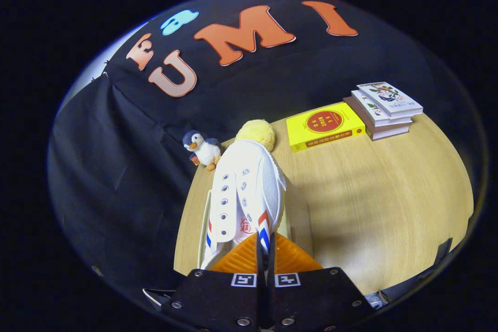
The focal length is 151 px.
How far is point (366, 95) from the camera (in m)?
0.424
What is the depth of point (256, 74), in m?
0.557
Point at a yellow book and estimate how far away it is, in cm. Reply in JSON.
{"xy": [325, 125], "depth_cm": 47.5}
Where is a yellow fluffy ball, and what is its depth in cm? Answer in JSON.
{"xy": [255, 133], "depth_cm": 51.1}
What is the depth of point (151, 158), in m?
0.872
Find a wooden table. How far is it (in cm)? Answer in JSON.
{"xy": [381, 203], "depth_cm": 28.2}
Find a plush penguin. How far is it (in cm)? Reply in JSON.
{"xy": [203, 149], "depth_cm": 63.6}
